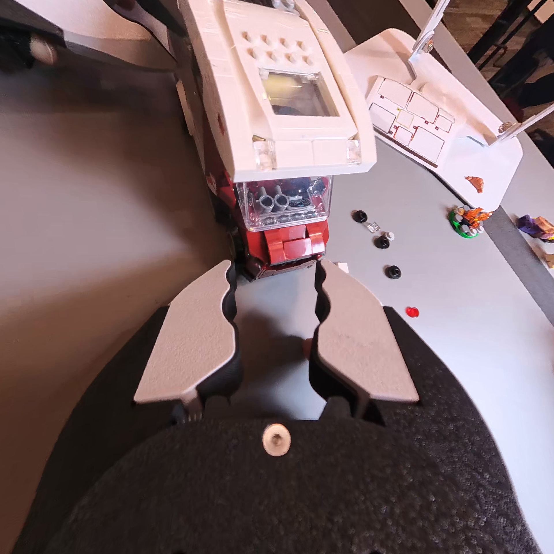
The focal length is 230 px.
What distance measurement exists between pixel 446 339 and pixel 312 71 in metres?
0.196

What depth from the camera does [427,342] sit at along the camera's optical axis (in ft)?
0.572

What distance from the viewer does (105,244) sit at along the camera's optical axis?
13.4 cm

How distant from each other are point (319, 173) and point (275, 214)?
0.098 feet

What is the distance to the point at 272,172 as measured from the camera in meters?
0.086

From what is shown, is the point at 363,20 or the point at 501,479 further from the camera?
the point at 363,20

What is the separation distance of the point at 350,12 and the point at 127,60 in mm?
300

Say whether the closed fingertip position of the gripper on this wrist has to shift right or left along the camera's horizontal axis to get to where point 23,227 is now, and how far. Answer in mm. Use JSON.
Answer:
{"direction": "left", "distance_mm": 136}

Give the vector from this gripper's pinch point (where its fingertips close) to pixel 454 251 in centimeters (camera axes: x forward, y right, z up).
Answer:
(6.6, 16.1, 1.4)

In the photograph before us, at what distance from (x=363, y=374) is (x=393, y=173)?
21.5 cm

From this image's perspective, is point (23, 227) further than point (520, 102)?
No

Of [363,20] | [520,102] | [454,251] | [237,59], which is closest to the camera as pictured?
[237,59]

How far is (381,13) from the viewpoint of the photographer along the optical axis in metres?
0.301

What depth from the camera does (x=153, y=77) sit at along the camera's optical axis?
0.177 m

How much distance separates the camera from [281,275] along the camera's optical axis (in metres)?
0.158

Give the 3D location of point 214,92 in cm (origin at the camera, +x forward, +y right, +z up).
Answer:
(8.4, -2.3, 6.7)

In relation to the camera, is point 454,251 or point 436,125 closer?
point 454,251

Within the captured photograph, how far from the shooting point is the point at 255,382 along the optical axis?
0.134 metres

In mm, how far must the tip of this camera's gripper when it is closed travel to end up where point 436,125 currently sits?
239

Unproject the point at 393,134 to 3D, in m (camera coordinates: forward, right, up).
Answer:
(0.229, 0.115, 0.141)

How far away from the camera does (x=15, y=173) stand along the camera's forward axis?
0.132 metres

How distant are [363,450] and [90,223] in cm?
16.8

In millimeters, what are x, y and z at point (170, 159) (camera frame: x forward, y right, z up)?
(161, -73, 81)

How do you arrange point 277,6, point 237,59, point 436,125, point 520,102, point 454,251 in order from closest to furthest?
1. point 237,59
2. point 277,6
3. point 454,251
4. point 436,125
5. point 520,102

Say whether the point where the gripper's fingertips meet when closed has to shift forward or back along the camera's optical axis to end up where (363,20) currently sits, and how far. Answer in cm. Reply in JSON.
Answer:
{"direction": "forward", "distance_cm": 14.0}

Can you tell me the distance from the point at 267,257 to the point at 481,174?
27.7 centimetres

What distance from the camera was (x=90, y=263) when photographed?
12.9 cm
